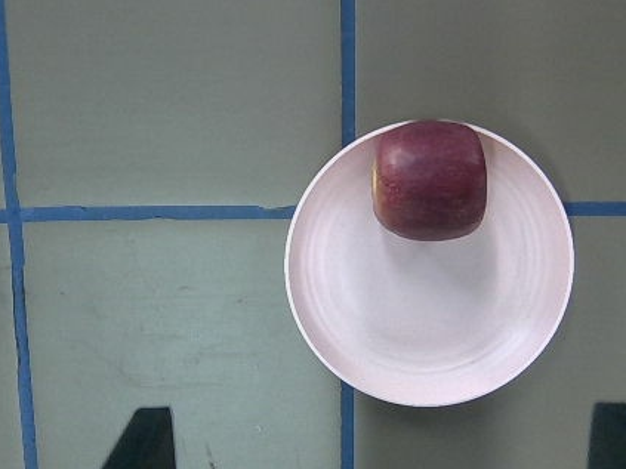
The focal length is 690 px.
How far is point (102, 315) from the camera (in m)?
0.506
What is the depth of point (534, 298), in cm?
48.9
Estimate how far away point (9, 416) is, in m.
0.518
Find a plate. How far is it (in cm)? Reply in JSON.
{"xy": [429, 311], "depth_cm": 49.9}
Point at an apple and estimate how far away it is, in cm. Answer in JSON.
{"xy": [432, 179], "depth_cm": 41.2}
